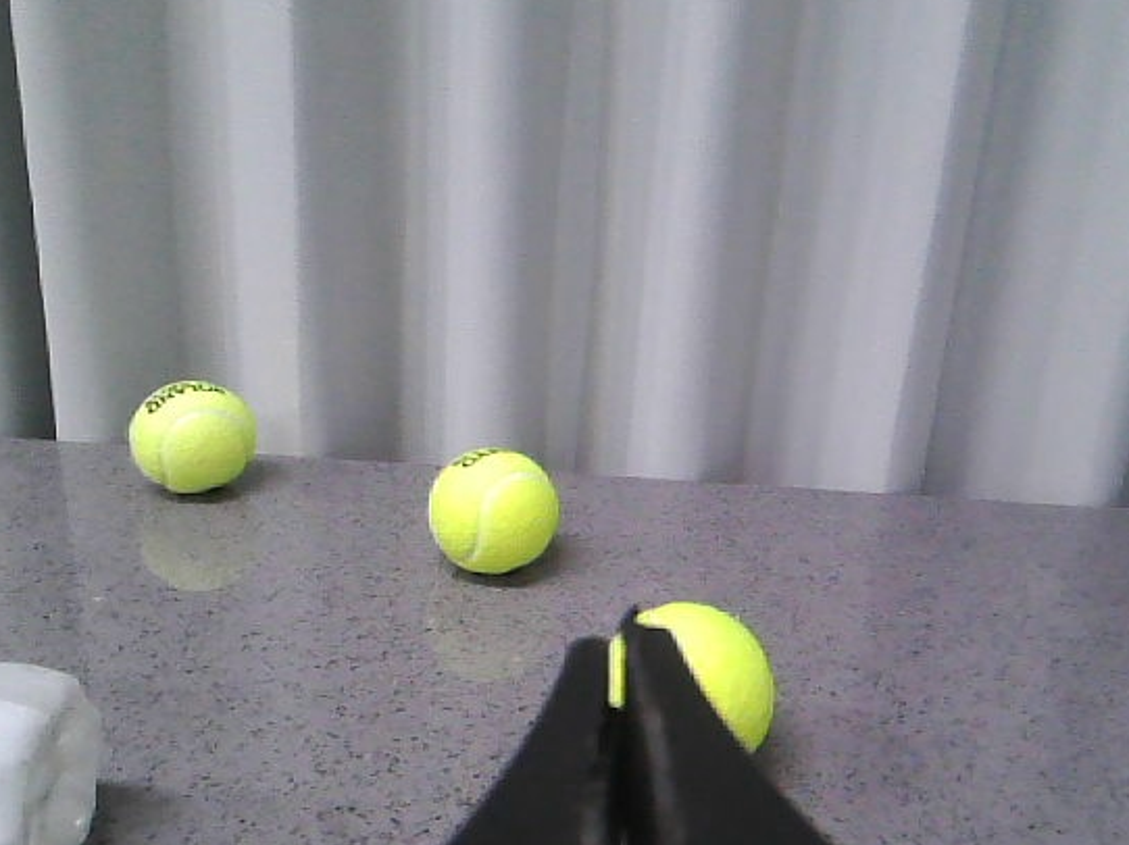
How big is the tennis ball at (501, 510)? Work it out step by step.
Physical span ≈ 6.7 cm
Edges: (430, 510), (559, 510)
Apparent span = 559 − 430 = 129 px
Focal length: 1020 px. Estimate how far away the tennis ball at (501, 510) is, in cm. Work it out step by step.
Depth = focal length × physical span ÷ apparent span = 1020 × 6.7 ÷ 129 = 53.0 cm
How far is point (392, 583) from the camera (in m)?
0.530
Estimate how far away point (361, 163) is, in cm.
64.6
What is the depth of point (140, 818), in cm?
36.1
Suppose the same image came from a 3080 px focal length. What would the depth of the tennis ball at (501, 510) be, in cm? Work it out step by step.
Depth = focal length × physical span ÷ apparent span = 3080 × 6.7 ÷ 129 = 160.0 cm
